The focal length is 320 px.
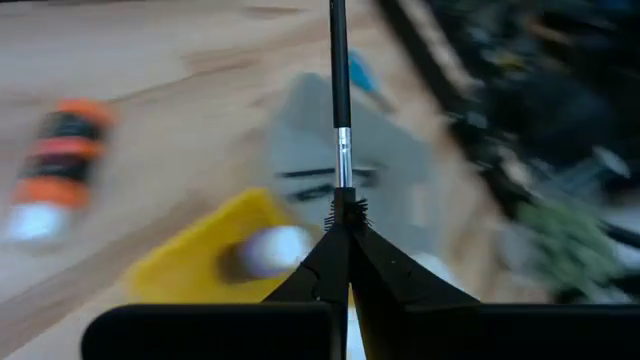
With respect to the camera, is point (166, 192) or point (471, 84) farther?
point (471, 84)

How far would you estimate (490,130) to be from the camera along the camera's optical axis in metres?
0.597

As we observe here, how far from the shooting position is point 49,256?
215 millimetres

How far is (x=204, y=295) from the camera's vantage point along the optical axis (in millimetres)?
255

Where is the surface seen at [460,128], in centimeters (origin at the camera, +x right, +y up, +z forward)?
(26.3, 10.4, 61.3)

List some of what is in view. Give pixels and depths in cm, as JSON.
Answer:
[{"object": "thin dark paintbrush", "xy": [340, 100], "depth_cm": 11.1}, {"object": "orange paint bottle", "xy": [56, 174], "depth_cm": 20.4}]

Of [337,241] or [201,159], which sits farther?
[201,159]

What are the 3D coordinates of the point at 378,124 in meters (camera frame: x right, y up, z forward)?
(0.064, 0.067, 0.369)

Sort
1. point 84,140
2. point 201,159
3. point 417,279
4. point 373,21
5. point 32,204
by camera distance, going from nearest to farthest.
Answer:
point 417,279 → point 32,204 → point 84,140 → point 201,159 → point 373,21

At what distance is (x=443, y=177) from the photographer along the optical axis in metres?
0.540

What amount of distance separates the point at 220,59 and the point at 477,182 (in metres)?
0.495

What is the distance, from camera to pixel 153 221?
26.0 centimetres

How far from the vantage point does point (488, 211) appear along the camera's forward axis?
0.593m

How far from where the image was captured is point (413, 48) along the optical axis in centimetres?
62.0

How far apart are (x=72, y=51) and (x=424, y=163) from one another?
1.183 feet

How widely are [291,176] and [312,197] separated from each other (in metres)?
0.032

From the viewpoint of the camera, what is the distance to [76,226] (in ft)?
0.750

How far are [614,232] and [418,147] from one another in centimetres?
41.1
